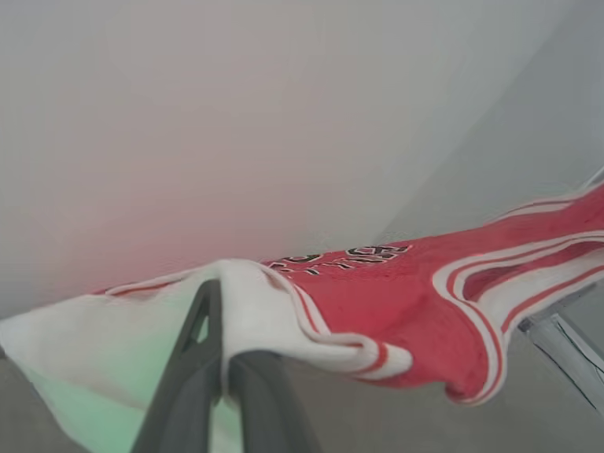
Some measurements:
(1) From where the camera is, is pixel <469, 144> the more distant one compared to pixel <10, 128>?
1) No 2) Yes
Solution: 2)
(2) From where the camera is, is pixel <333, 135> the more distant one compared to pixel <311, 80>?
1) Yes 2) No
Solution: 1)
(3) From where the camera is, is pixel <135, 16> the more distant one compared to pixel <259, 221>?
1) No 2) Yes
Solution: 1)
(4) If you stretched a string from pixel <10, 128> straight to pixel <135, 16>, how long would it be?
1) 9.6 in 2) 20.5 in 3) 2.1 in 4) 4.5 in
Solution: 4)
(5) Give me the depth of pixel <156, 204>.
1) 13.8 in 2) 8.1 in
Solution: 1)
